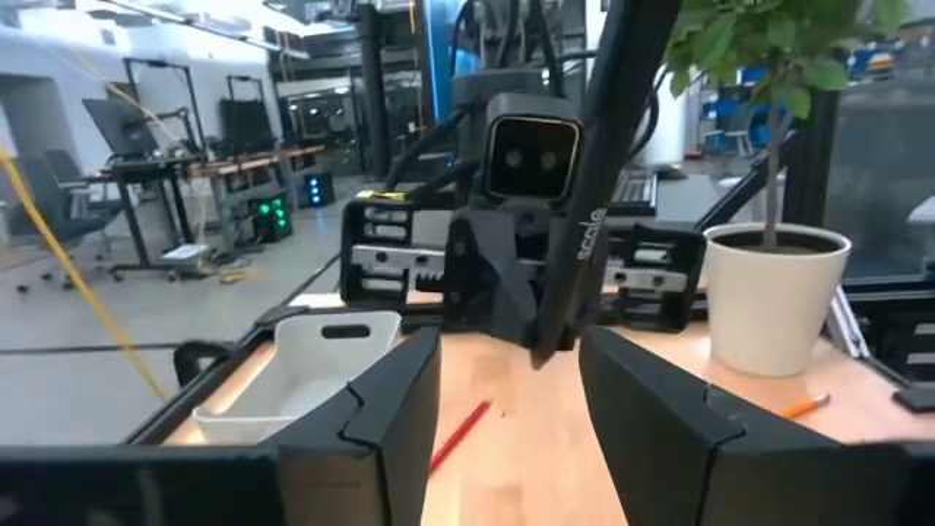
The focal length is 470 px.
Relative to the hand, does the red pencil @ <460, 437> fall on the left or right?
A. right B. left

B.

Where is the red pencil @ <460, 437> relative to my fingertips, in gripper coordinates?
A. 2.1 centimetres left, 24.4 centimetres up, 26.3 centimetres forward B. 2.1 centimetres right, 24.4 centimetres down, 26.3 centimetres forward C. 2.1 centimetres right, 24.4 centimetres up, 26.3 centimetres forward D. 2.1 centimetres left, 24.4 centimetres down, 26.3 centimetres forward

D.

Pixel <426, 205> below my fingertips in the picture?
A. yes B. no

B.

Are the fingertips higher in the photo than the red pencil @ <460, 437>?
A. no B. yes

B.

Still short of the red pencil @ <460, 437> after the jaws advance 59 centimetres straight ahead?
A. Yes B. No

B.

